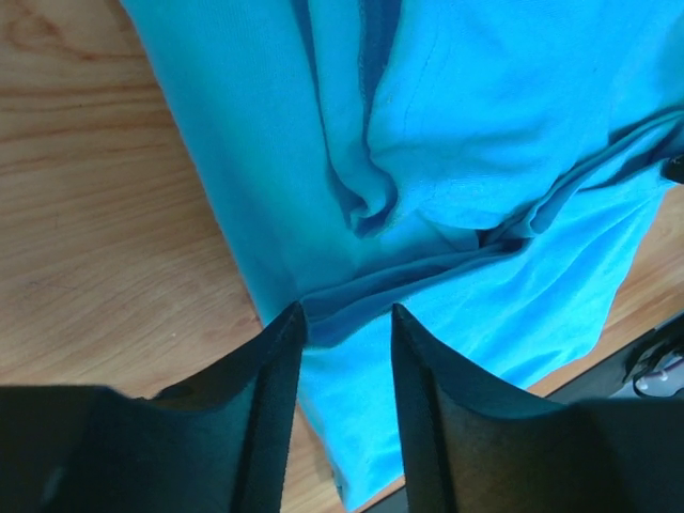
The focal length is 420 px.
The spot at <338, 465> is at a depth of 8.2 inches.
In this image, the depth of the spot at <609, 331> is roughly 14.6 inches.
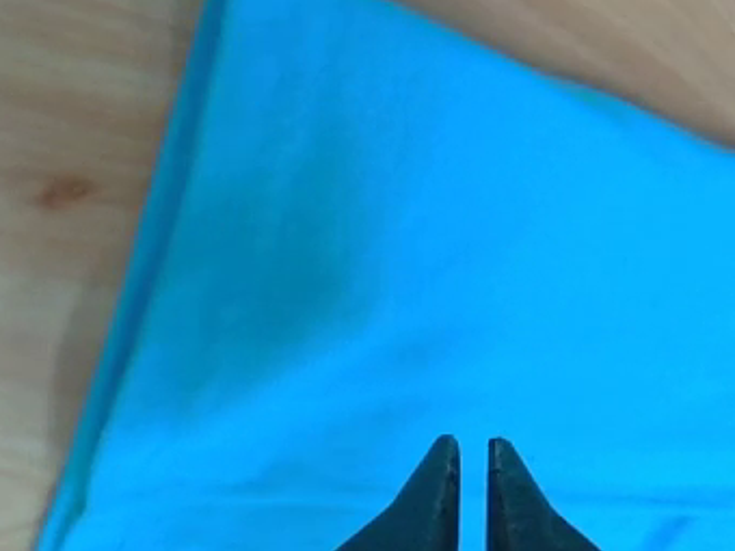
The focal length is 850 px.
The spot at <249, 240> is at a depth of 6.6 inches.
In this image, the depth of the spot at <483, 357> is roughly 7.8 inches.
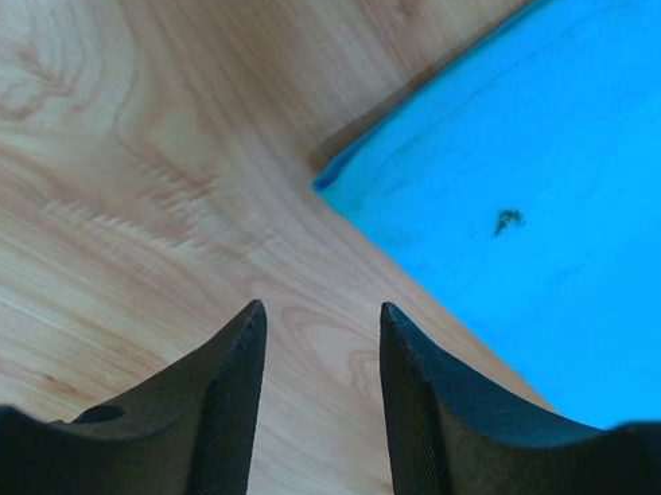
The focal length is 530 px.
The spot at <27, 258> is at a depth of 6.1 inches.
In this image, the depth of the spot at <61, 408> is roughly 7.8 inches.
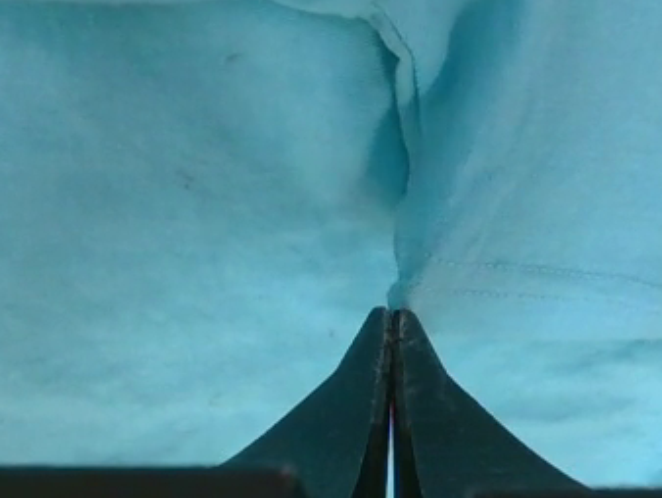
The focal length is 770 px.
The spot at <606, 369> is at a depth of 8.9 inches.
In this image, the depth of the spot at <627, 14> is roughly 5.8 inches.
